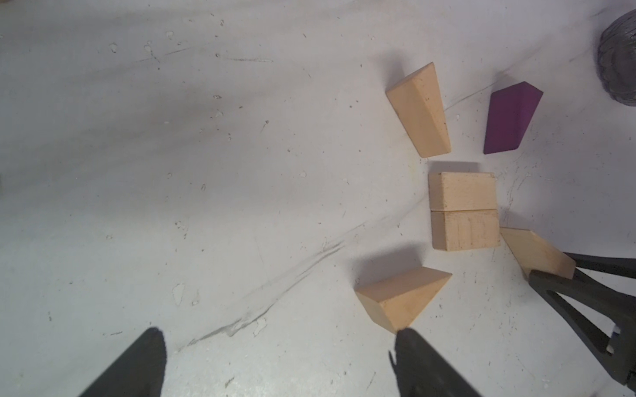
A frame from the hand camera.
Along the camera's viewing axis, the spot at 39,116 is 141 millimetres out.
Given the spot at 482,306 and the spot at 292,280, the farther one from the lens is the spot at 482,306.
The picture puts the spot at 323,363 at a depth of 211 millimetres.
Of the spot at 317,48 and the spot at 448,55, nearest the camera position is the spot at 317,48.
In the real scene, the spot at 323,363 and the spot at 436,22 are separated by 281 millimetres, point to point.
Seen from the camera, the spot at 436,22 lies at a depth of 269 millimetres.
